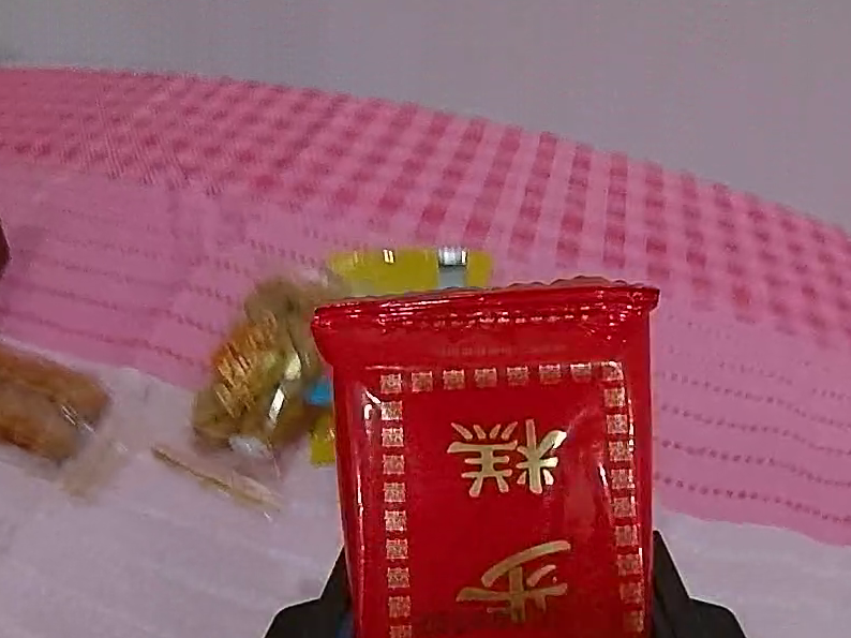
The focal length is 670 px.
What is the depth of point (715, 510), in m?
0.254
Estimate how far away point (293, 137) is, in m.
0.400
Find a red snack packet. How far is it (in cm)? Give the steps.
Location: (492, 418)
Opposite edges: (353, 595), (649, 574)
Size in the image = sqrt((649 - 353)^2 + (595 - 574)^2) = 297 px
Physical size: about 4.5 cm
Distance = focal length * physical size / size in the image = 670 * 4.5 / 297 = 10.2 cm
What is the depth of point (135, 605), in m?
0.183
